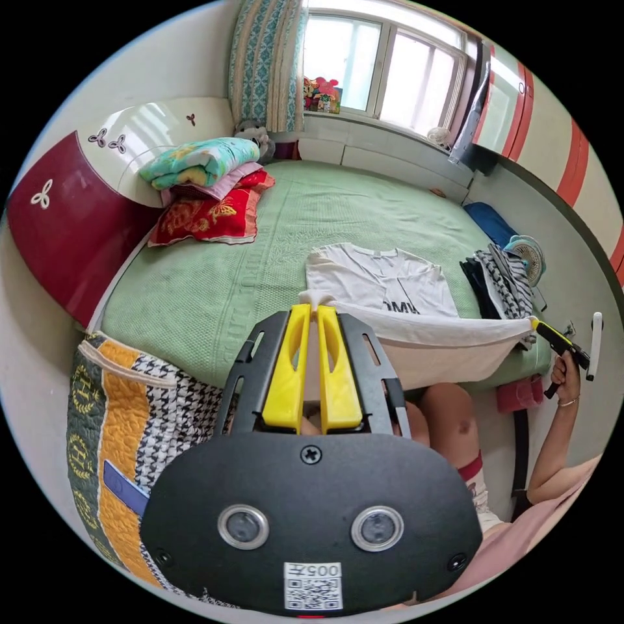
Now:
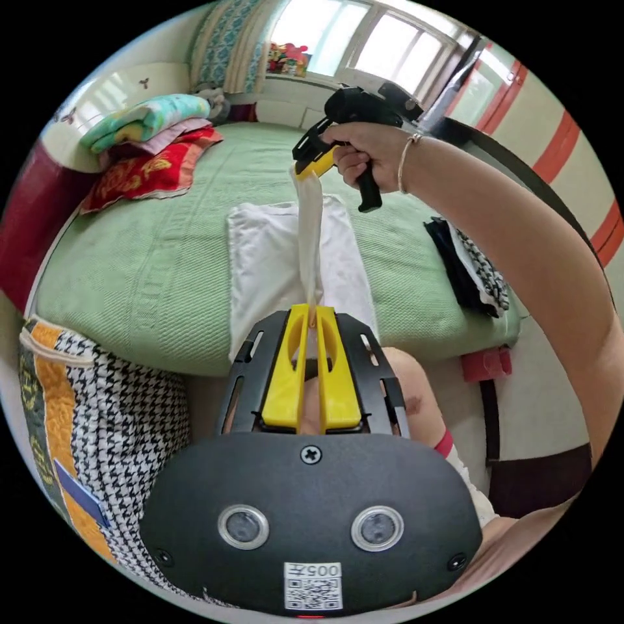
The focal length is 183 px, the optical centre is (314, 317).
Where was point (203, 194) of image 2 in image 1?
[269, 243]
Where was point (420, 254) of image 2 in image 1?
[456, 295]
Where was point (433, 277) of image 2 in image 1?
[467, 316]
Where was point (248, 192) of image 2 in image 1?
[309, 243]
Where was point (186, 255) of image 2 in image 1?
[264, 301]
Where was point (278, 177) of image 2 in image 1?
[332, 227]
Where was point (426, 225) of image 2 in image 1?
[462, 265]
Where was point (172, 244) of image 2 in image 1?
[250, 290]
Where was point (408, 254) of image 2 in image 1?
[446, 297]
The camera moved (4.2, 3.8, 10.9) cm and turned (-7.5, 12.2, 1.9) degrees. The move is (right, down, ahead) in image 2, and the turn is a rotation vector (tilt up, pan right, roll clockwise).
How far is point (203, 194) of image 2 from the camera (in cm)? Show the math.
In image 1: (269, 243)
Lens distortion: too large to triangulate
Depth by eye ~ 41.5 cm
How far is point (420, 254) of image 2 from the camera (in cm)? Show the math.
In image 1: (456, 295)
Lens distortion: too large to triangulate
Depth by eye ~ 56.1 cm
